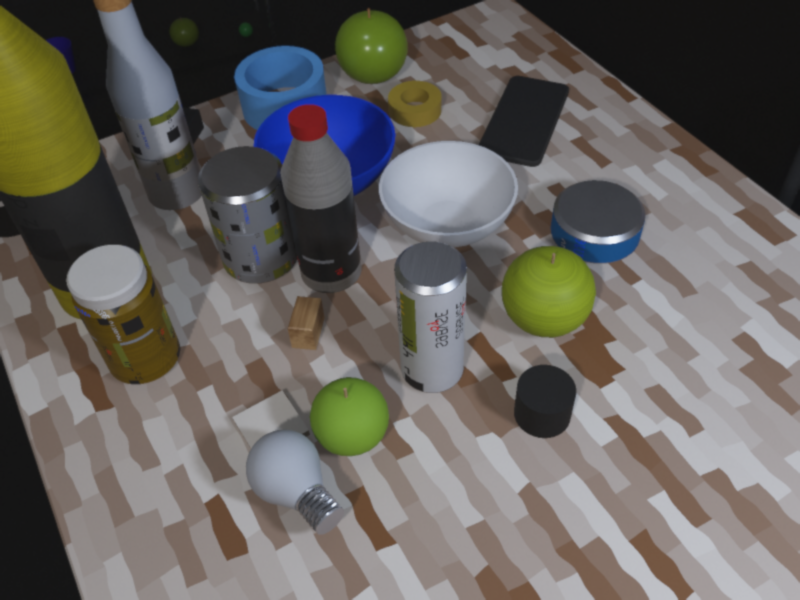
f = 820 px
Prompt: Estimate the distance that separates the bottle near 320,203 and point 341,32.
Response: Approx. 0.334 m.

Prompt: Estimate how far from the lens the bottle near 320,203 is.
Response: Approx. 0.672 m.

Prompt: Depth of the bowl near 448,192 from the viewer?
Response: Approx. 0.831 m.

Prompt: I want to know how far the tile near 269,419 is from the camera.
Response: Approx. 0.665 m.

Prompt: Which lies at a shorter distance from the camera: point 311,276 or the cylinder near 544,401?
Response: The cylinder near 544,401.

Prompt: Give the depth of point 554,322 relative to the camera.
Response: Approx. 0.672 m.

